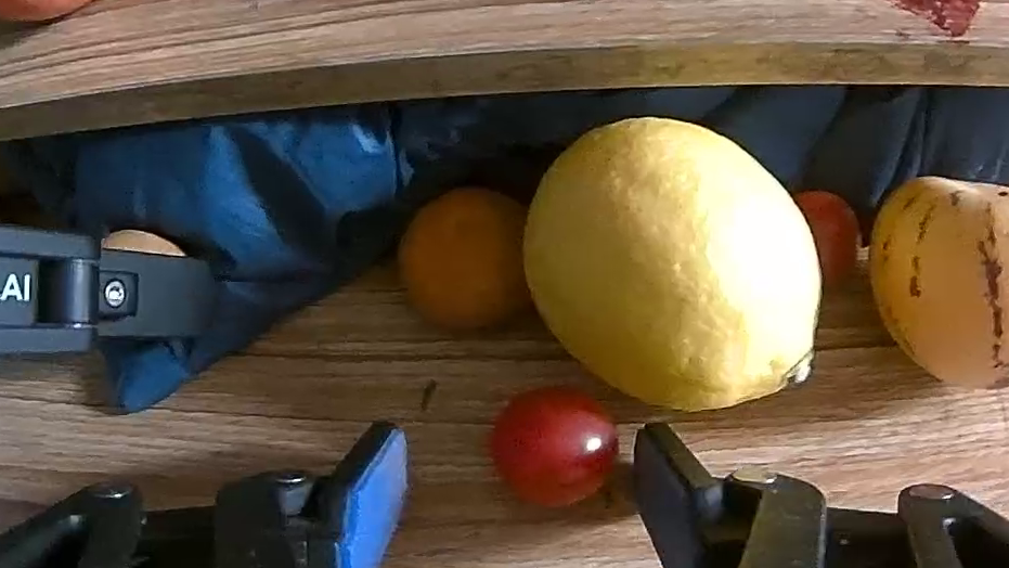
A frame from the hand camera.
Calling sorted(objects, key=lambda o: o.y) on pixel coordinates with y pointing down, which is first, the red cherry tomato at pixel 553,438 or the lemon? -> the lemon
Suppose the arm on whichever side of the frame is closer handles the lemon. Is that the left-side arm? -> no
If you push the lemon toward the centre of the photo, on which side of it are you, left or right? -> right
